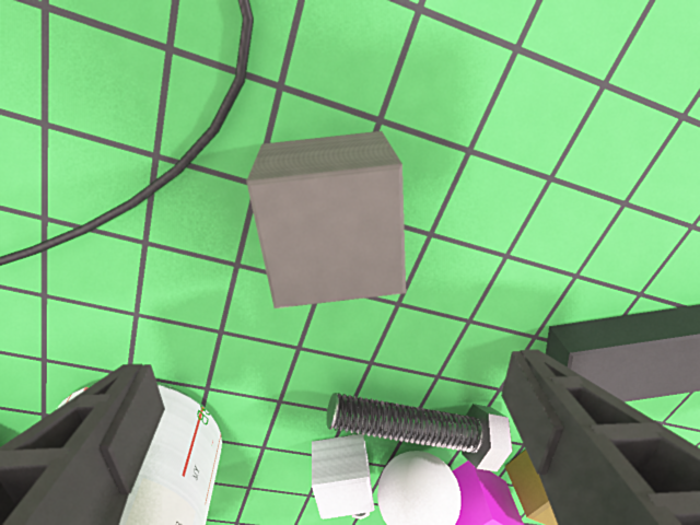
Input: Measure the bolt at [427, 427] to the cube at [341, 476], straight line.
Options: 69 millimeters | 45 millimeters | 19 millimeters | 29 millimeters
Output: 45 millimeters
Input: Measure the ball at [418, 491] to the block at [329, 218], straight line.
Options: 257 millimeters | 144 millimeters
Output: 144 millimeters
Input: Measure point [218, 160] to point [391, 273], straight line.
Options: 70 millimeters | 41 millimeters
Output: 70 millimeters
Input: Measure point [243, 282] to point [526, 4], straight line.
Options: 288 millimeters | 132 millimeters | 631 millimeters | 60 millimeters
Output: 132 millimeters
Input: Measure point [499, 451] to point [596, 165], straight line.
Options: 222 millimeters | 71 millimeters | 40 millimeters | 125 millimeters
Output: 125 millimeters
